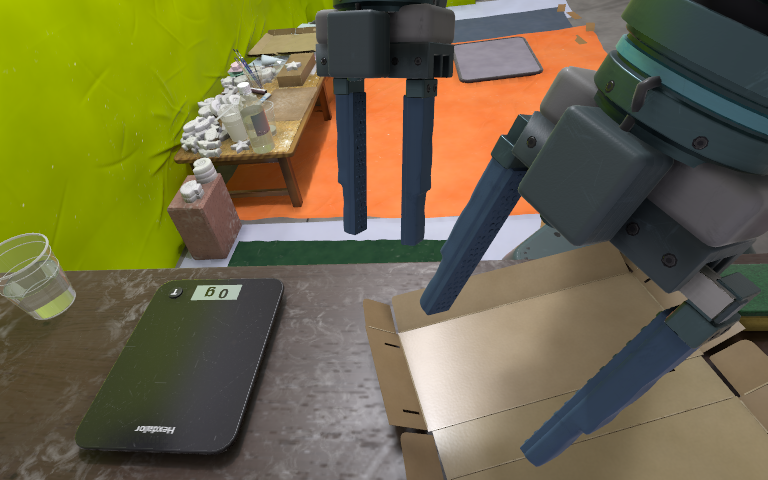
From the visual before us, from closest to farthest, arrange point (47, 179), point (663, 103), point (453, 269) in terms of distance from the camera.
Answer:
point (663, 103), point (453, 269), point (47, 179)

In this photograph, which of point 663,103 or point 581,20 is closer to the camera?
point 663,103

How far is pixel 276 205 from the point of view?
1.960m

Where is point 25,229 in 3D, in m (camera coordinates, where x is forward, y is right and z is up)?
(1.245, -0.922, 0.027)

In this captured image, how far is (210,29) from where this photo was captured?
2232mm

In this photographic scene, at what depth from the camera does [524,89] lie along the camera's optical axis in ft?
7.909

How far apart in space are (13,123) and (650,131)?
1500mm

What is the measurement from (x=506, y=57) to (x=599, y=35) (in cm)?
60.1

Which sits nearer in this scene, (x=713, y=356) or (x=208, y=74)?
(x=713, y=356)

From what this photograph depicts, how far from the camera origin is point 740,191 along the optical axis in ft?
0.448

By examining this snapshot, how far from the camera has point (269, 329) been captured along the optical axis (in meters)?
0.545

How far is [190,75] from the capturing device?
6.707 ft

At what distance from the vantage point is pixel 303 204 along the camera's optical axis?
195.0cm

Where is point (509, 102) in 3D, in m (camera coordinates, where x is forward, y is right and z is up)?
(2.335, 0.606, 0.664)

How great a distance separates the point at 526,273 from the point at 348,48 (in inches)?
14.61

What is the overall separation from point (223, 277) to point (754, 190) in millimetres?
602

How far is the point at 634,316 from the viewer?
0.514 metres

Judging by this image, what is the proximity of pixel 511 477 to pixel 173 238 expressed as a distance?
1666mm

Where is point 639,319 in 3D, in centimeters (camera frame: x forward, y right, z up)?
(51.1, 27.0, -8.4)

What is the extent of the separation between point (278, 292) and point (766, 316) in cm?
51.3

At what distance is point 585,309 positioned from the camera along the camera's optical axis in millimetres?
530

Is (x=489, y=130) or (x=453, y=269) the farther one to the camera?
(x=489, y=130)

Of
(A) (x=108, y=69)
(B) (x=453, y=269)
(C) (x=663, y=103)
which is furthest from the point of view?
(A) (x=108, y=69)
